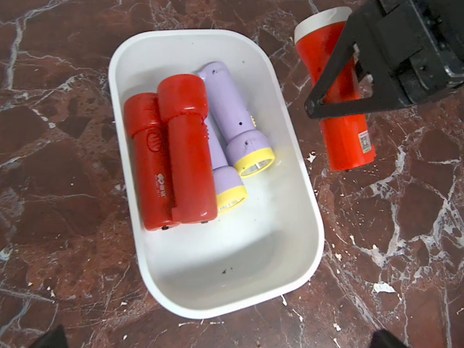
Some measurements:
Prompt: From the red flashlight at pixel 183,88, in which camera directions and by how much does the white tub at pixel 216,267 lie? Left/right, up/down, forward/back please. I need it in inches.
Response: right 1.2 inches, down 6.2 inches and forward 1.4 inches

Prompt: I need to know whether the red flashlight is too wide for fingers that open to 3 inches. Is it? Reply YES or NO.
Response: NO

